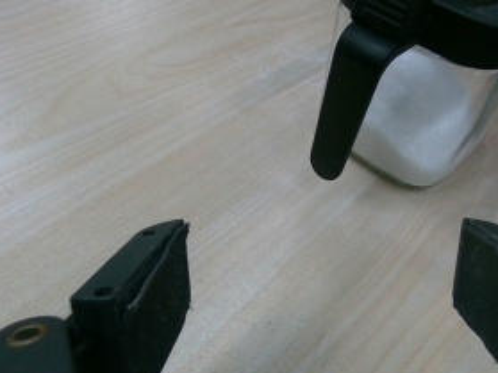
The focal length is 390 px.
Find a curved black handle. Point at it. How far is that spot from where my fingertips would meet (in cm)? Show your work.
Where the fingertips would meet: pixel (325, 240), depth ≈ 11.4 cm
Curved black handle: pixel (366, 50), depth ≈ 12.3 cm
Forward = object depth − fingertip depth = 12.3 − 11.4 = 0.9 cm
Right of the fingertips ≈ 1.4 cm
Down from the fingertips ≈ -6.0 cm
Straight-line distance = √(forward² + right² + down²) = √(0.9² + 1.4² + (-6.0)²) = 6.2 cm
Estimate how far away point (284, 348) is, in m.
0.135
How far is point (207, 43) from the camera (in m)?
0.246
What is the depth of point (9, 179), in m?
0.167
